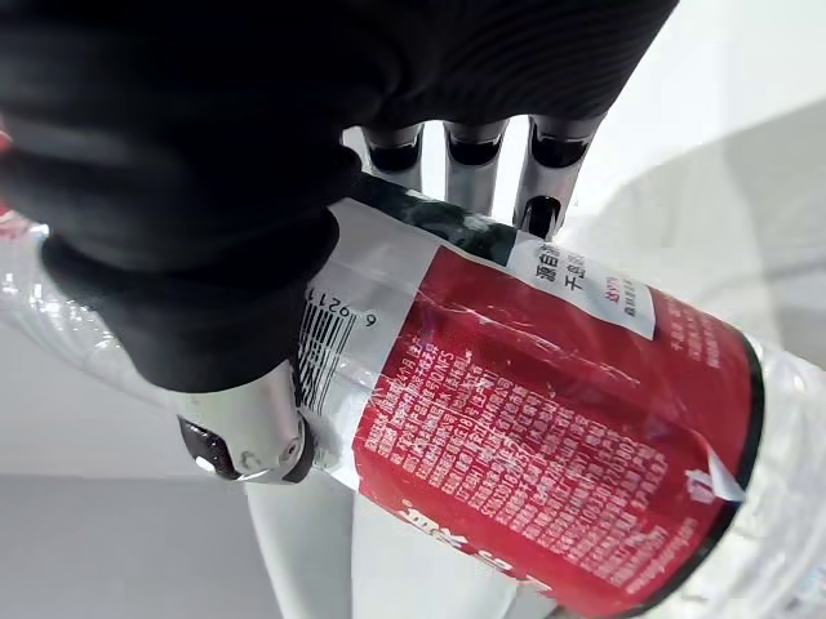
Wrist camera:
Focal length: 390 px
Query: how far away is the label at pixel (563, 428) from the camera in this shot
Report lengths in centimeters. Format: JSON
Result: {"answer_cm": 6.7}
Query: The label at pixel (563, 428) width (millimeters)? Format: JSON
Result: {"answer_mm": 63}
